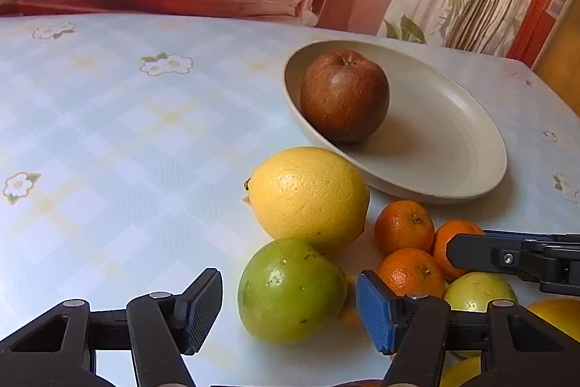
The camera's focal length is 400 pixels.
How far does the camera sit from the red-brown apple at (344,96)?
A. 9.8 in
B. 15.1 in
A
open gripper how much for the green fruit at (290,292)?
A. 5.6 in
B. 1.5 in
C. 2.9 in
B
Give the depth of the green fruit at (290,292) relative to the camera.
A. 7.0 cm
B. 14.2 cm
B
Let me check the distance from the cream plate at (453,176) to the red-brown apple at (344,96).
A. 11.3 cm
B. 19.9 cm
A
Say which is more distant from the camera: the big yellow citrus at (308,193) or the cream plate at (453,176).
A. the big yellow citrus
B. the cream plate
B
